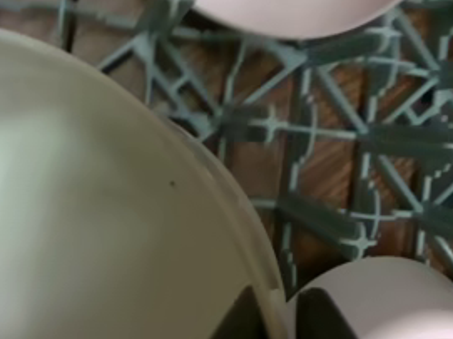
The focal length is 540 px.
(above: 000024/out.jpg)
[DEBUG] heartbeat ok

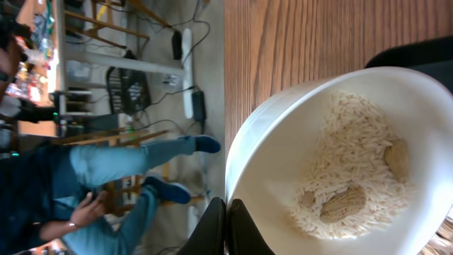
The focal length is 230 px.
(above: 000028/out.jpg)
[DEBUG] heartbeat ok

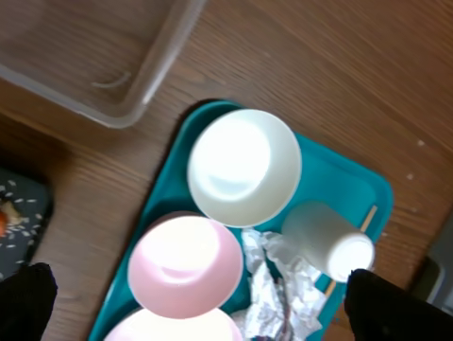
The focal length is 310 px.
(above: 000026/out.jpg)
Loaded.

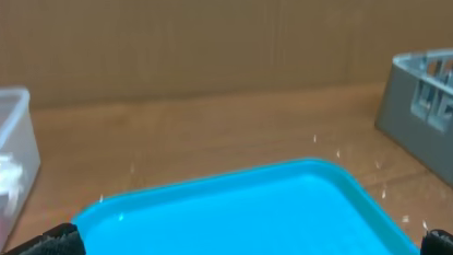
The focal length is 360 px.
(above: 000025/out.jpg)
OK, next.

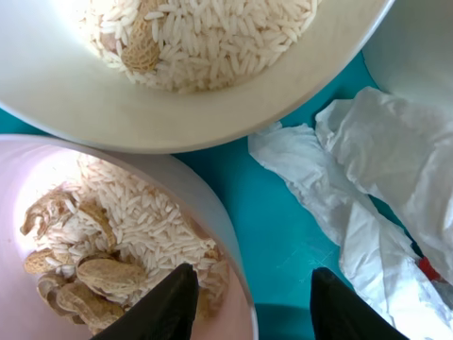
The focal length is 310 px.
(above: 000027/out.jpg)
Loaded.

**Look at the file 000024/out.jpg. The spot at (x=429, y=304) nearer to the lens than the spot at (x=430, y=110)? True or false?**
True.

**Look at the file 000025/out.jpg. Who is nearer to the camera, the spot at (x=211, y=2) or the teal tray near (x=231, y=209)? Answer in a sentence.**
Between the spot at (x=211, y=2) and the teal tray near (x=231, y=209), the one that comes first in depth is the teal tray near (x=231, y=209).

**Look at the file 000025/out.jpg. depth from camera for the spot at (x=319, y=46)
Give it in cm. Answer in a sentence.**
The z-distance from the camera to the spot at (x=319, y=46) is 61.6 centimetres.

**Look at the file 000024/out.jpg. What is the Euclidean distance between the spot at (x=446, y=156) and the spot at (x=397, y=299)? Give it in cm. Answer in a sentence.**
The actual distance between the spot at (x=446, y=156) and the spot at (x=397, y=299) is close to 6.0 centimetres.

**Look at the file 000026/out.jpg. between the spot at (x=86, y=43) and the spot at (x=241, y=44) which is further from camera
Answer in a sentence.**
From the camera's viewpoint, the farther of the spot at (x=86, y=43) and the spot at (x=241, y=44) is the spot at (x=241, y=44).

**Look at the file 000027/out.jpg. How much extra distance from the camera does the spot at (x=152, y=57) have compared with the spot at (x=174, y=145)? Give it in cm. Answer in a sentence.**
The camera's distance to the spot at (x=152, y=57) is greater than its distance to the spot at (x=174, y=145) by 2.7 centimetres.

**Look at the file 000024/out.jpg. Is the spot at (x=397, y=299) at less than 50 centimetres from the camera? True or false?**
True.

